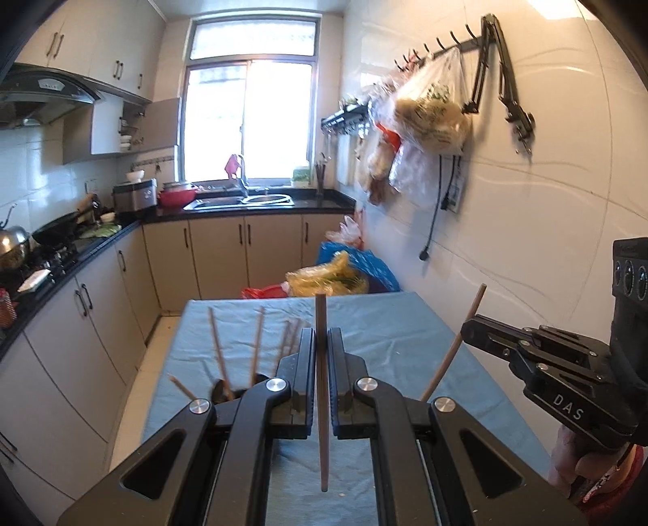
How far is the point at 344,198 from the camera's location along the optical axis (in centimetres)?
175.6

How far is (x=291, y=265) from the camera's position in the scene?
1.672 metres

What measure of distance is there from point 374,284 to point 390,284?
0.264 ft

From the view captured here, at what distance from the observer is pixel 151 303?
56.65 inches

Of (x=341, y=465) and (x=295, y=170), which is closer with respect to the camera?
(x=341, y=465)

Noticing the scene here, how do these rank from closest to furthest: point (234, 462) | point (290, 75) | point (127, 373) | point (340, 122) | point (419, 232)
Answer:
point (234, 462)
point (419, 232)
point (127, 373)
point (340, 122)
point (290, 75)

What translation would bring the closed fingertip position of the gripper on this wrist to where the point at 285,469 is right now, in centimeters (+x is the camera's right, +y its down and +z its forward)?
(-5.3, 25.5, 14.5)

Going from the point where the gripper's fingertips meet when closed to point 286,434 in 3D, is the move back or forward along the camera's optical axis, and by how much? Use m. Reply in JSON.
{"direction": "back", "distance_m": 0.063}

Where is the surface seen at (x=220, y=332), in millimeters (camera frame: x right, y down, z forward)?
(-241, 146, 545)

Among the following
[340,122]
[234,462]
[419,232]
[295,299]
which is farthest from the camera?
[340,122]

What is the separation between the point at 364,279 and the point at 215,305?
688mm

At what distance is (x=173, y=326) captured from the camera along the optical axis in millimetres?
1549

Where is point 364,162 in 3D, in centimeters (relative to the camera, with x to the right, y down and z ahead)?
(22.1, -56.1, 119.3)

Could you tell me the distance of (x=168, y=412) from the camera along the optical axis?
322mm

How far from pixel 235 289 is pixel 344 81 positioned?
182.5 cm

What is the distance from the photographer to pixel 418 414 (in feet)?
0.215

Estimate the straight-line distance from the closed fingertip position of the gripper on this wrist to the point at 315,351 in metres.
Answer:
0.027

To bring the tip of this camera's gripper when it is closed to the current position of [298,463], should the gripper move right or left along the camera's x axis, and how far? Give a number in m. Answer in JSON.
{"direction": "left", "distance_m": 0.034}

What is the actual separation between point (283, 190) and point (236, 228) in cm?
62.9

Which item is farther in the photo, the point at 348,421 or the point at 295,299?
the point at 295,299

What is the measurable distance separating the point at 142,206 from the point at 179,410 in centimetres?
142.2

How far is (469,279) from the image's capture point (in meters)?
0.654

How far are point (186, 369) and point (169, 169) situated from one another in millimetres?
1894

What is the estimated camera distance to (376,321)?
631 mm

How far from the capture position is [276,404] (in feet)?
0.238

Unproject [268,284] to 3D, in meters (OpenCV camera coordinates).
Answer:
(-0.371, 0.095, 1.705)

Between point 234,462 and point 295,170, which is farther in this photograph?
point 295,170
